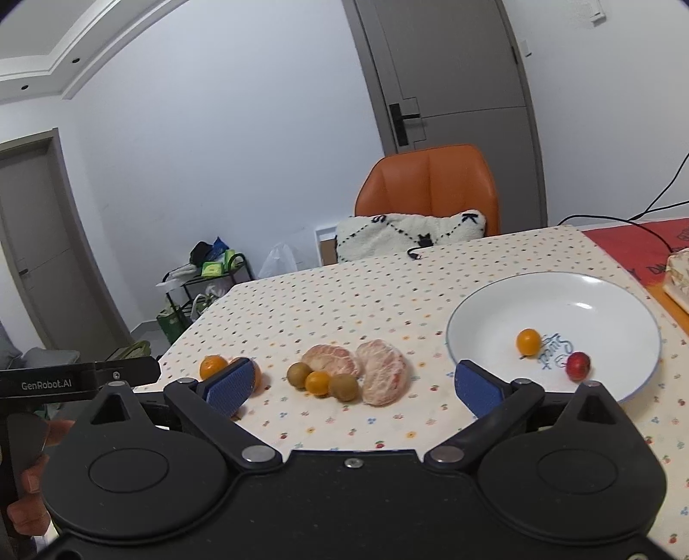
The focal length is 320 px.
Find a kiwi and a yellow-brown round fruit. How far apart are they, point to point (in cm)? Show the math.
Kiwi: at (297, 372), depth ~ 30.8 cm
Yellow-brown round fruit: at (343, 386), depth ~ 27.5 cm
Gap across the image ~ 4.7 cm
Depth gap = 30.8 - 27.5 = 3.3 cm
Total distance = sqrt(gap across the image**2 + depth gap**2) = sqrt(4.7**2 + 3.3**2) = 5.7 cm
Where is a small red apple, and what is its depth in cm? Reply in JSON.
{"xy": [577, 368], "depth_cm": 20.4}
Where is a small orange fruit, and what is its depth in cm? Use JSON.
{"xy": [527, 339], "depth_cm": 25.2}
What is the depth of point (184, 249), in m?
2.043
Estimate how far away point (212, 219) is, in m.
1.914
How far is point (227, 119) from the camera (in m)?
1.626
